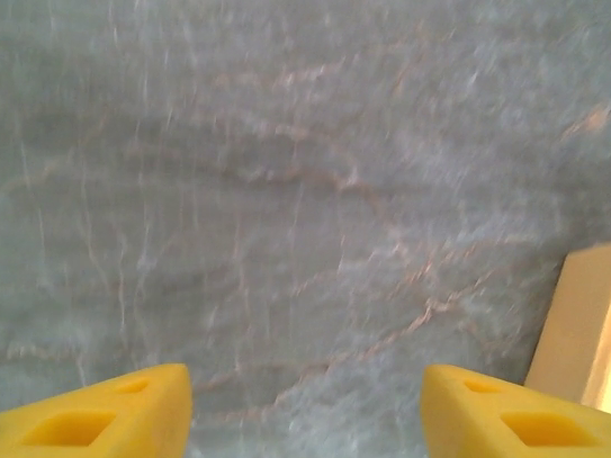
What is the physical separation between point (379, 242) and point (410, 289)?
0.083ft

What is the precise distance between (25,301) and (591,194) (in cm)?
27.1

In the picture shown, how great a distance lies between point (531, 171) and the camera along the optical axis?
230mm

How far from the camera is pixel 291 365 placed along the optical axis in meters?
0.178

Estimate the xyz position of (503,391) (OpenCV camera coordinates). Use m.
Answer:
(0.034, 0.028, 0.078)

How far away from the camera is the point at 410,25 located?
22.1cm

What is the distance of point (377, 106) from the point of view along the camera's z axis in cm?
20.8

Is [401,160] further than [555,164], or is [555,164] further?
[555,164]

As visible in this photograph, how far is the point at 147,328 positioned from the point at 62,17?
127 mm

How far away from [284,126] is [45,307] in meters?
0.117

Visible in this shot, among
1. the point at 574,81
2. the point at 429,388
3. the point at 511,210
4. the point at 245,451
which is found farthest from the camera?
the point at 574,81

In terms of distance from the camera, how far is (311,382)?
0.180 meters

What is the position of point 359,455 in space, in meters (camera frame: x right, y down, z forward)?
(0.022, 0.092, 0.181)

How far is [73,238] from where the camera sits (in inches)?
6.36

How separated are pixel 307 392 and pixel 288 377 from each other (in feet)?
0.033

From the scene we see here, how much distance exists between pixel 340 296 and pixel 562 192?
0.450 feet

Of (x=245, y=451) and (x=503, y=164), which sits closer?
(x=245, y=451)

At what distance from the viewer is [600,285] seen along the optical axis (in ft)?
0.636

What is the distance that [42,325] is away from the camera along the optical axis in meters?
0.155

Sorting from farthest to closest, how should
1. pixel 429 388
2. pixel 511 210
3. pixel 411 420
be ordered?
1. pixel 511 210
2. pixel 411 420
3. pixel 429 388

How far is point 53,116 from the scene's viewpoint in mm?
166

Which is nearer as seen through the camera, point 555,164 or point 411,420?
point 411,420

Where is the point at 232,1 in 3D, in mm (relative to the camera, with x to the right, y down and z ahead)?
(-33, -101, 194)
